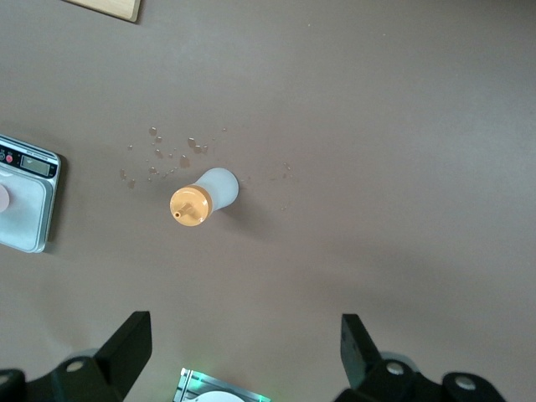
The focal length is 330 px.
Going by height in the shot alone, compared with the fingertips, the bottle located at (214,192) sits higher.
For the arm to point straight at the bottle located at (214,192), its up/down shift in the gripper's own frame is 3.8cm up.
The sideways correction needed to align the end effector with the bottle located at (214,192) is 6.7cm left.
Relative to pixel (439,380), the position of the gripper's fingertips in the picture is higher.
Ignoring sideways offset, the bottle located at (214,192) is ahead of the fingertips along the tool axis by 31.7cm.
